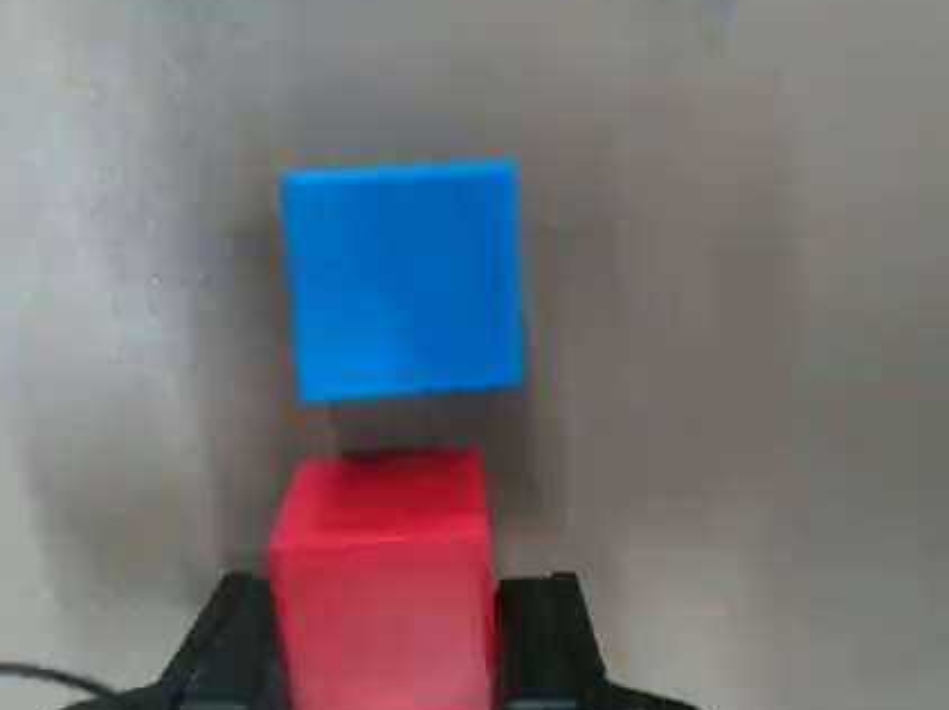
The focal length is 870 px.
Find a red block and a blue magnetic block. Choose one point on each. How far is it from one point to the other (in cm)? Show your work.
Red block: pixel (383, 580), depth ≈ 13.0 cm
Blue magnetic block: pixel (401, 255), depth ≈ 12.7 cm
Offset across the image ≈ 4.8 cm
Depth offset = 13.0 - 12.7 = 0.3 cm
Distance = √(offset across the image² + depth offset²) = √(4.8² + 0.3²) = 4.8 cm
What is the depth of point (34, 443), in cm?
16.0
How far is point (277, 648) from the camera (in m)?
0.128
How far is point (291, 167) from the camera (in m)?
0.158
